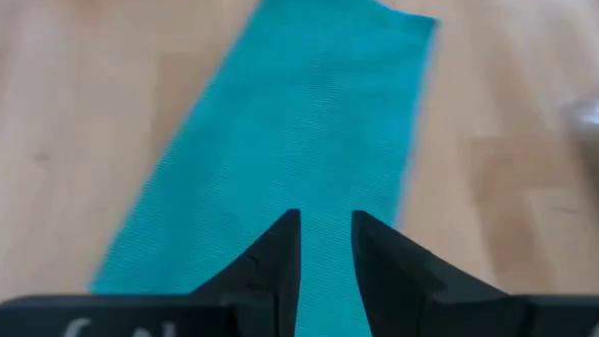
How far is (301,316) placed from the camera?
0.206 meters

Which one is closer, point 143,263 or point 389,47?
point 143,263

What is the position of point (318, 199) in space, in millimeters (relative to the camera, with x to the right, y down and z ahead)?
(14, 22, 233)

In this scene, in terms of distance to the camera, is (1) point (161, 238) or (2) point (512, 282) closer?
(1) point (161, 238)

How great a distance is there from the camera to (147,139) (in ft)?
0.746

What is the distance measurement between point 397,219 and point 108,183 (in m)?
0.197

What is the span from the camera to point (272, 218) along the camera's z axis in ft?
0.733

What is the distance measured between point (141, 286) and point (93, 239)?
1.65 inches

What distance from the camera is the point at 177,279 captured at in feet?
0.658

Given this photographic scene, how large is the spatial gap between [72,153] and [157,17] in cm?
12.5

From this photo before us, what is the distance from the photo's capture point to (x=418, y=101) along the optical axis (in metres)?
0.278

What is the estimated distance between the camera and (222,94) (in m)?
0.249

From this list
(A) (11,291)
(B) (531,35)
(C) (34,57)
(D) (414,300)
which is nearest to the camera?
(D) (414,300)

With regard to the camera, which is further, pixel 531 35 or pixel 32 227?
pixel 531 35

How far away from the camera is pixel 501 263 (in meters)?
0.240

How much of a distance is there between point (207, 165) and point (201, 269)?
2.71 inches

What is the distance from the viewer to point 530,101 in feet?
0.987

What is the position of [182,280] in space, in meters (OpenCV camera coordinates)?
(-0.071, 0.068, 0.201)

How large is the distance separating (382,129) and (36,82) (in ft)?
0.825

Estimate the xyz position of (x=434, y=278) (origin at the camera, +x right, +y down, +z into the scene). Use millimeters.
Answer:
(25, 21, 61)

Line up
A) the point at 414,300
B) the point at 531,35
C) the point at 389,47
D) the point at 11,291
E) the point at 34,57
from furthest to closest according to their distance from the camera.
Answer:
the point at 531,35, the point at 389,47, the point at 34,57, the point at 11,291, the point at 414,300

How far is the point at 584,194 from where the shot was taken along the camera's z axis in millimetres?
275

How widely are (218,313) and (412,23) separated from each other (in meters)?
0.332
